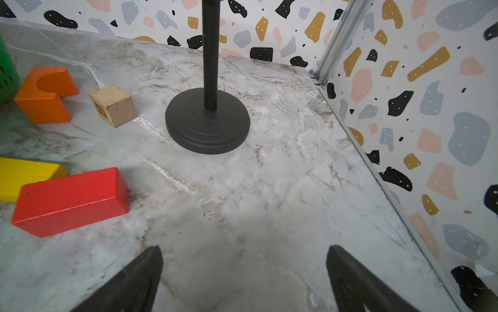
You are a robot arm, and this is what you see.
Check the wrist cam and decide if the hand goes up or down to aim at the wood cube at 113,105. Use a full sentence. Answer: In the camera picture, the jaws need to travel toward the wood cube at 113,105 by going up.
Is the gripper lined up with the mic stand at 208,121 to within 3 cm? Answer: No
Along the gripper's forward direction, how far do the fingertips have left to the red block at 70,199? Use a full sentence. Answer: The fingertips would come level with the red block at 70,199 after a forward move of 3.4 cm.
